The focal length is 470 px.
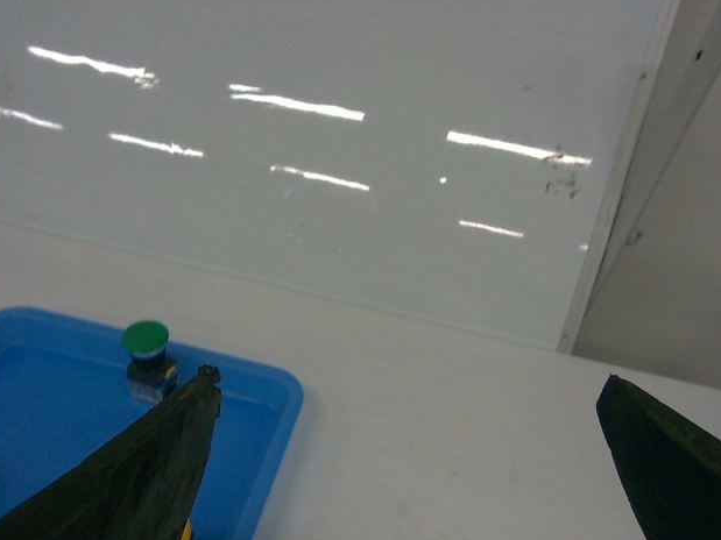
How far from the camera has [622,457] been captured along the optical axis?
0.091m

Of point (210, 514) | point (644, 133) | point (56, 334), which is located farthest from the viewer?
point (644, 133)

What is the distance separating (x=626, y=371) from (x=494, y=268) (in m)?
0.209

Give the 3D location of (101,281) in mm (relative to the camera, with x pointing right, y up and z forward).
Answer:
(-321, -14, 577)

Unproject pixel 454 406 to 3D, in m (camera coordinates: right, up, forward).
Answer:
(0.100, -0.146, 0.486)

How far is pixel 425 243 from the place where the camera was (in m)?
0.593

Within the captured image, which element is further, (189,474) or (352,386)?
(352,386)

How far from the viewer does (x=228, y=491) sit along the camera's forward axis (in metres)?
0.374

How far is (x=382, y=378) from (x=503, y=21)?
42.8 centimetres

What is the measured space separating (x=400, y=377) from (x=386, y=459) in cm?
10.5

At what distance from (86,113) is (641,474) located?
0.715 m

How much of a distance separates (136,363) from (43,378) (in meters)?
0.116

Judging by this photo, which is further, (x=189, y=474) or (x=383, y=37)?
(x=383, y=37)

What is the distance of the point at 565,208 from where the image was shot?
1.859ft

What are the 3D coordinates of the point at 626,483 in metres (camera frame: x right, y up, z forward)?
(0.054, -0.043, 0.091)

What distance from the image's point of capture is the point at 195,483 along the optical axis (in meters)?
0.091

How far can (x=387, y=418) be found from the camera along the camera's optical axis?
1.514 feet

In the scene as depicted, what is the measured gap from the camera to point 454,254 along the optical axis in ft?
1.939

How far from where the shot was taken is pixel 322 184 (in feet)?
1.954

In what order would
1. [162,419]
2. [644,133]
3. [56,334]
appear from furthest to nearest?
[644,133] > [56,334] > [162,419]

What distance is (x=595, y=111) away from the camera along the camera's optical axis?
54.3cm

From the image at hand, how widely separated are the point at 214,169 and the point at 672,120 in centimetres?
53.2

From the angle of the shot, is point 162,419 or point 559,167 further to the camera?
point 559,167
